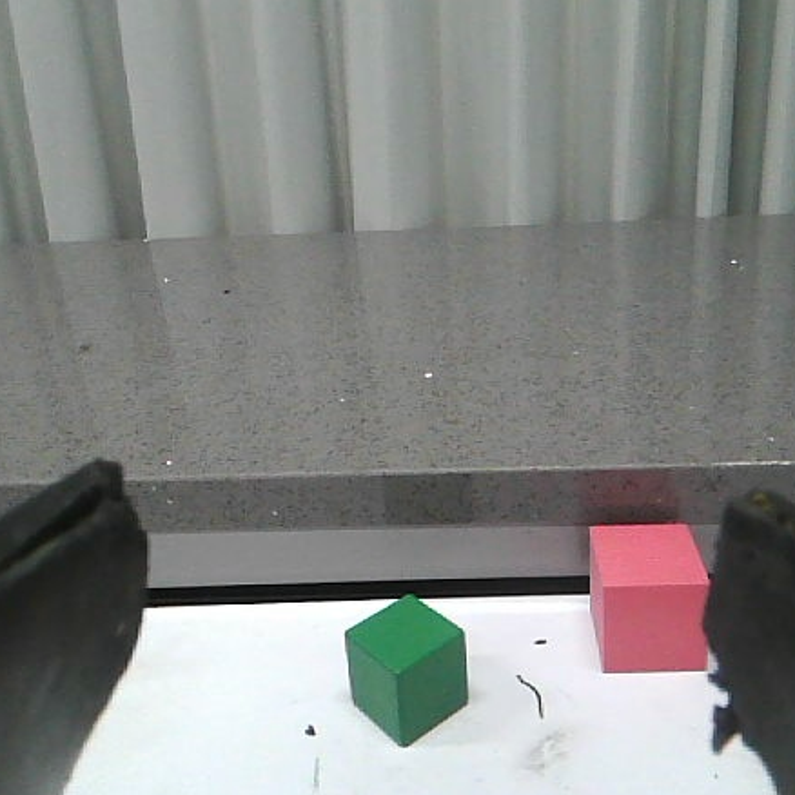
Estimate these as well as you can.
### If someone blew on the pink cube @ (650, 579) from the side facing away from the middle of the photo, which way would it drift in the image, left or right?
Left

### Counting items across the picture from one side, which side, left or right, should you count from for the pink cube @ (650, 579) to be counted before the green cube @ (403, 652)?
Right

